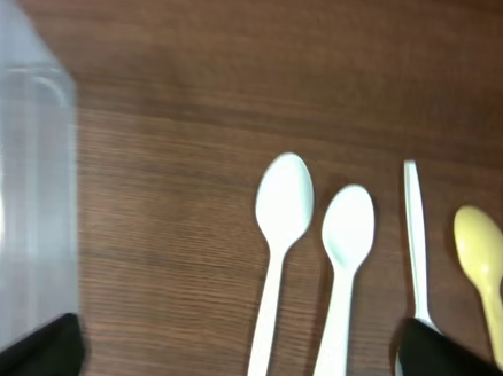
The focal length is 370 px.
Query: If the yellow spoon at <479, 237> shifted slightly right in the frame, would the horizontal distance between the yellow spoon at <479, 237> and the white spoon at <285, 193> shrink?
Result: no
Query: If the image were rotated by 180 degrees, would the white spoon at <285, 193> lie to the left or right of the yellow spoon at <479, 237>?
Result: right
